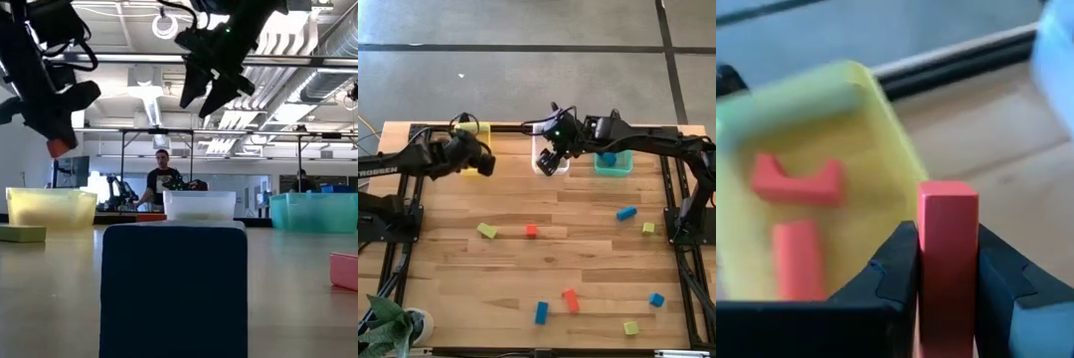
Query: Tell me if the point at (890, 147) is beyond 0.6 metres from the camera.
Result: nope
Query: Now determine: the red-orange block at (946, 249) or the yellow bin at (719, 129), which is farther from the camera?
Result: the yellow bin
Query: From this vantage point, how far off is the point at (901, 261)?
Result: 0.076 metres
